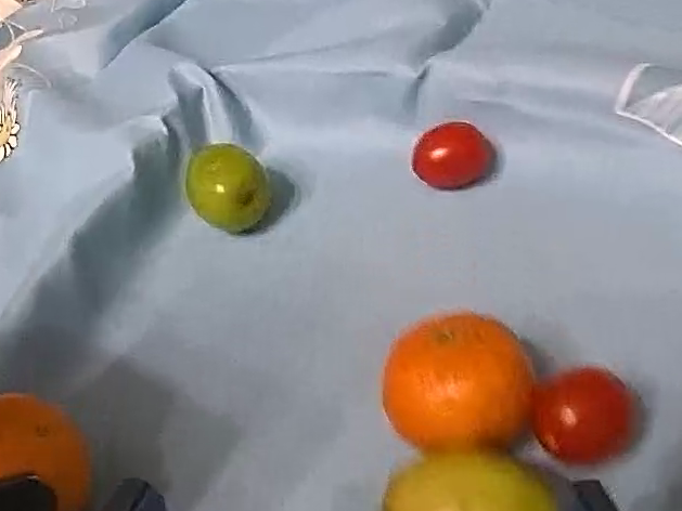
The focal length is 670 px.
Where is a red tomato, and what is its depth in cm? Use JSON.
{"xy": [584, 410], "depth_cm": 16.6}
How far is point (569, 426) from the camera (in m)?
0.166
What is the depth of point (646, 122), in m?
0.230
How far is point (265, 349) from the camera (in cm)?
22.8
